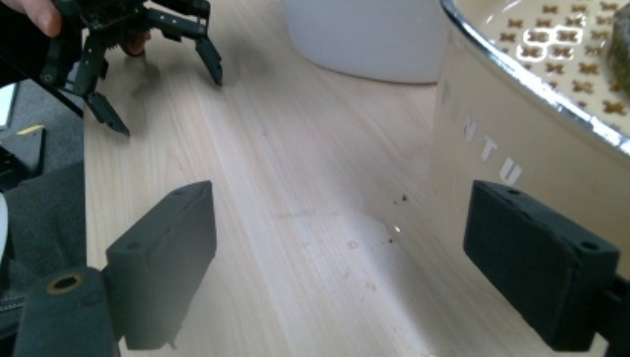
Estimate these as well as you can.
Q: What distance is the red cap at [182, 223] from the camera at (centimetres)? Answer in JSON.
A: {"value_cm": null}
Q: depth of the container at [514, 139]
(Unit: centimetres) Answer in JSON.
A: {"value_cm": 10.6}
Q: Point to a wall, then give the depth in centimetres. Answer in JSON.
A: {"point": null, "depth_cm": null}
